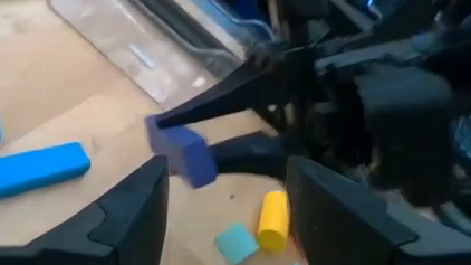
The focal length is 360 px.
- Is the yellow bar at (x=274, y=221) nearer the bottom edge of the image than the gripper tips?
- yes
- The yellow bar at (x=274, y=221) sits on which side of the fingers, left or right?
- right
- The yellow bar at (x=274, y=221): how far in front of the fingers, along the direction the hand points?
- about 19.9 cm
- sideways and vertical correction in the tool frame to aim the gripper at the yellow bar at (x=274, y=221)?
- right: 7.0 cm and down: 16.5 cm
